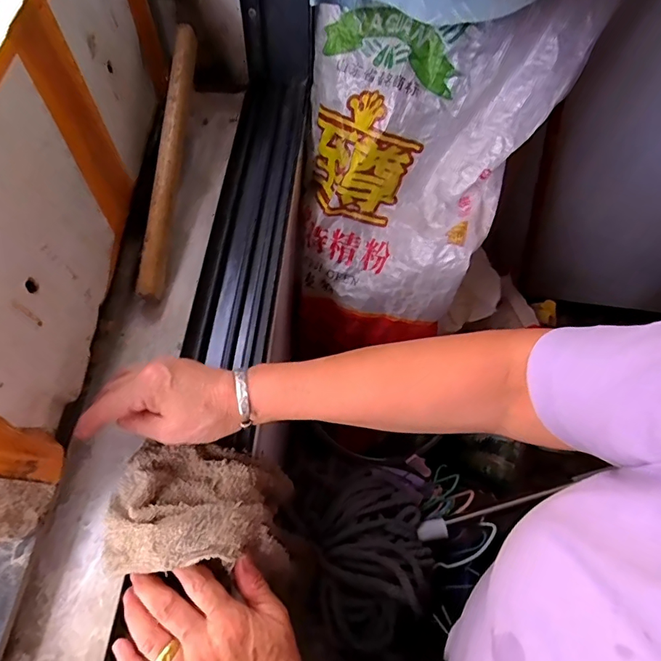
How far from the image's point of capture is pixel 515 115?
0.50 meters

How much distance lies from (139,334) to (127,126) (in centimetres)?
22.8

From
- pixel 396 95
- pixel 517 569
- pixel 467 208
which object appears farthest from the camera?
pixel 467 208

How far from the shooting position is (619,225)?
1217 millimetres

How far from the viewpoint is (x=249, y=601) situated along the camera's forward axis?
34.5 cm

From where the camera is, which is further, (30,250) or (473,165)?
(473,165)

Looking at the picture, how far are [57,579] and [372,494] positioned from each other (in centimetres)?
45.5

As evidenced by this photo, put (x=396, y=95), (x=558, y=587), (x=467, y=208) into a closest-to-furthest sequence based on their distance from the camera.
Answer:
(x=558, y=587)
(x=396, y=95)
(x=467, y=208)

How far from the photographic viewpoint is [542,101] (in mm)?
489

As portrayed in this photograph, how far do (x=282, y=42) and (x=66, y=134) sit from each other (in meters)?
0.34

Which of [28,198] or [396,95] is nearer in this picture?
[28,198]

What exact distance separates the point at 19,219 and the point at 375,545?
56.4 cm

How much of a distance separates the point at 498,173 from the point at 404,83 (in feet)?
0.52

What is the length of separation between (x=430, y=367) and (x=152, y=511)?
0.23 m

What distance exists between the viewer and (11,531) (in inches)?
12.74

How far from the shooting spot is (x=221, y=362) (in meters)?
0.46

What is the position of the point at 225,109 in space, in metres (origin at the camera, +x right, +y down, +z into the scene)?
(-0.151, -0.319, 0.658)

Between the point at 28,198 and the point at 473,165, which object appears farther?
the point at 473,165

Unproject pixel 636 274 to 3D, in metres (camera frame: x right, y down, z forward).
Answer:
(0.973, -0.179, 1.450)

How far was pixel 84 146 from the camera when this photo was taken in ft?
1.33

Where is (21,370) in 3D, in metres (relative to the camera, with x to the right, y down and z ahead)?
(-0.221, 0.029, 0.326)

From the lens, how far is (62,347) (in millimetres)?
380

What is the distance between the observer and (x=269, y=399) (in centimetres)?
34.2
